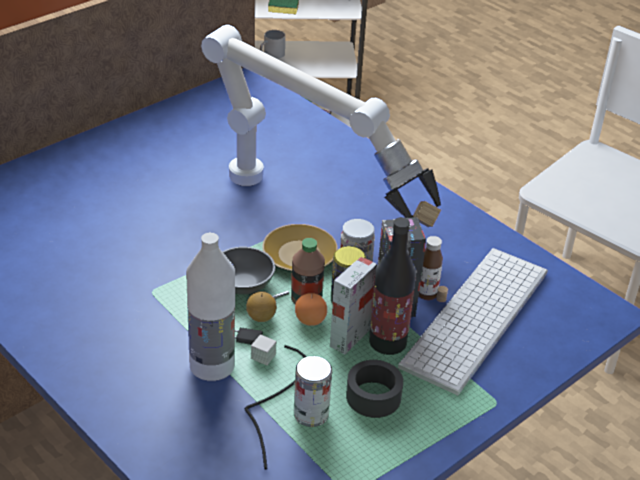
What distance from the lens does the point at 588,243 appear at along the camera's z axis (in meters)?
3.845

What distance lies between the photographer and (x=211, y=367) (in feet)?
6.939

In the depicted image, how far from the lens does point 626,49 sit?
10.728 feet

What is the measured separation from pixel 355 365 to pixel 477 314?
1.048ft

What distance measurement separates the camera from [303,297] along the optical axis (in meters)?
2.248

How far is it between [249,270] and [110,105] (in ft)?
2.242

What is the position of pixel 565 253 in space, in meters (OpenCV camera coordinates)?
(0.820, 0.045, 3.763)

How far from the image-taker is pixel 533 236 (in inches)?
152.01

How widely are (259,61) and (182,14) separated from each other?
1.530ft

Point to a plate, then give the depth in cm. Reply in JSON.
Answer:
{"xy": [290, 242], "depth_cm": 246.8}

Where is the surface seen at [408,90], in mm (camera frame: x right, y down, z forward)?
(360, -608, 4579)

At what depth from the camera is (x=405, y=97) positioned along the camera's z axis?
453.5cm

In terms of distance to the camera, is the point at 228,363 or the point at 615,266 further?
the point at 615,266

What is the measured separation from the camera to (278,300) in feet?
7.623

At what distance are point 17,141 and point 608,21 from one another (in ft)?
10.812

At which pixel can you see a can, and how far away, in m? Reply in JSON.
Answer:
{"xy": [312, 391], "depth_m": 1.994}

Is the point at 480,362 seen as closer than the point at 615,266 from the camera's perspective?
Yes

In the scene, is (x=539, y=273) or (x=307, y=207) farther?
(x=307, y=207)

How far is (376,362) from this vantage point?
212.7 cm
